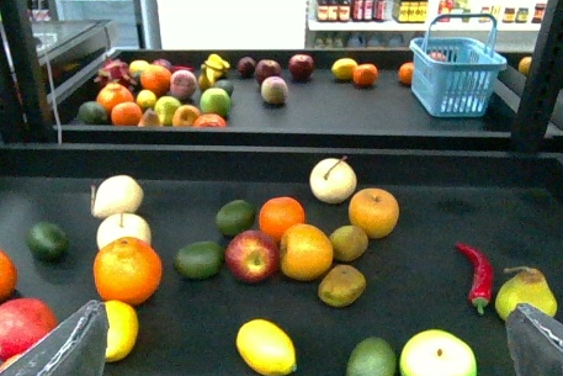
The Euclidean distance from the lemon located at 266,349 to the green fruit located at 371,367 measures 5.0 inches.
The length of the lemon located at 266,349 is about 3.5 inches.
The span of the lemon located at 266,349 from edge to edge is 2.5 inches.
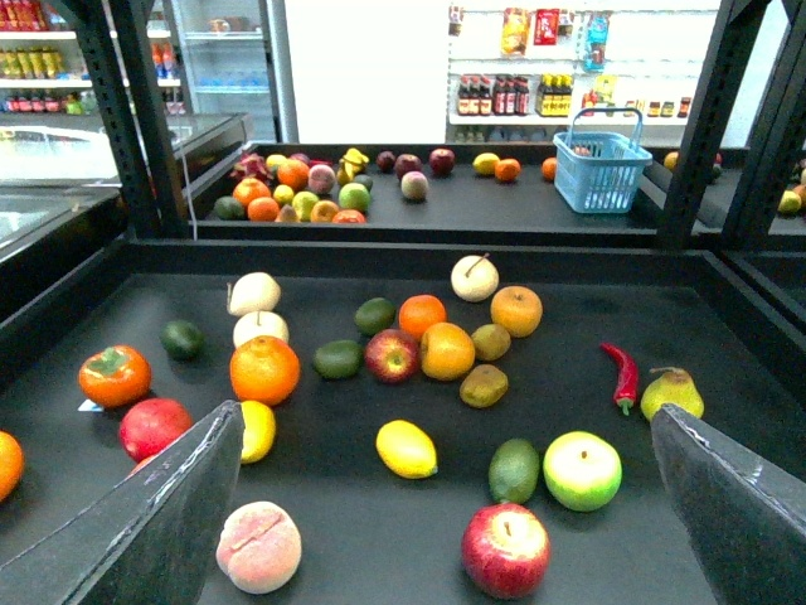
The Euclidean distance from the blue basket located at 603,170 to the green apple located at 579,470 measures 39.0 inches.
